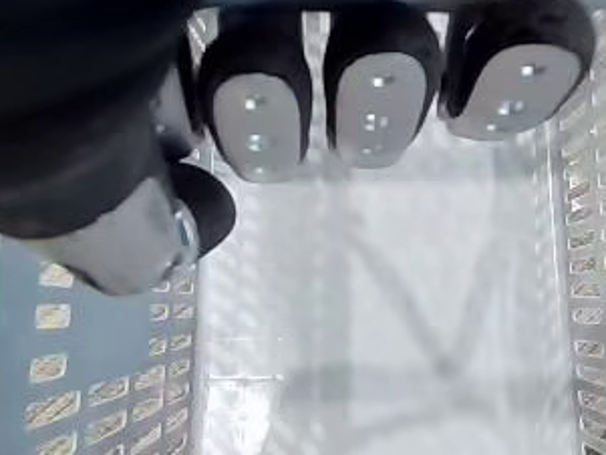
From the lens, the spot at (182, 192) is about 110 mm away.
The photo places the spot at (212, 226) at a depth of 122 mm.
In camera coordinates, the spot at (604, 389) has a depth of 304 mm.
